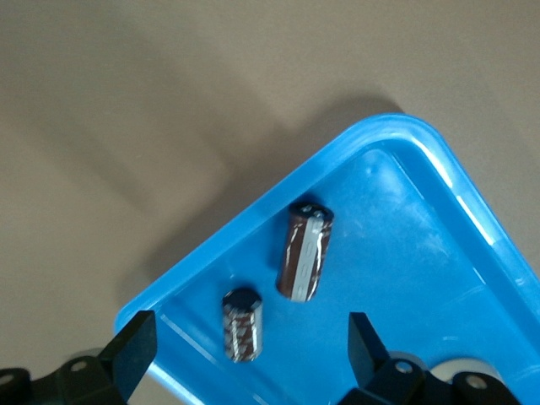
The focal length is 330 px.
Input: Does aligning the hand with the brown cylindrical capacitor at column 310, row 219 involve moving right? True or false?
Output: True.
Input: the tray at column 423, row 259 or the electrolytic capacitor at column 242, row 303 closer to fingers
Reply in plain English.
Output: Pretty sure it's the electrolytic capacitor.
Input: How much further along its pointing direction must the tool tip go to reach the level of the brown cylindrical capacitor at column 310, row 219? Reply in plain English.
Output: 36 mm more.
